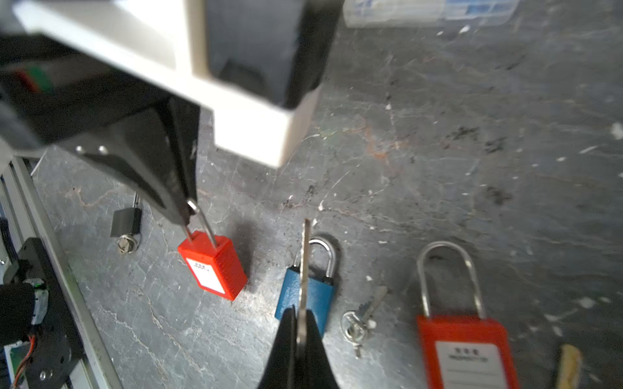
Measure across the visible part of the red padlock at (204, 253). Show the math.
Physical span ≈ 3.7 cm
Opposite edges: (187, 264), (229, 239)
Span in the image = sqrt((229 - 187)^2 + (264 - 239)^2) = 49 px
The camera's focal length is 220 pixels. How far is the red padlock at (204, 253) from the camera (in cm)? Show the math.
Distance from the camera = focal length * physical span / span in the image = 220 * 3.7 / 49 = 16.6 cm
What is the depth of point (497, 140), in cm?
14.7
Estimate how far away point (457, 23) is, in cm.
17.2
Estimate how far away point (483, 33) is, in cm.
16.5
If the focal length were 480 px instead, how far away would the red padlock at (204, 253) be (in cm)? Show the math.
Distance from the camera = focal length * physical span / span in the image = 480 * 3.7 / 49 = 36.2 cm
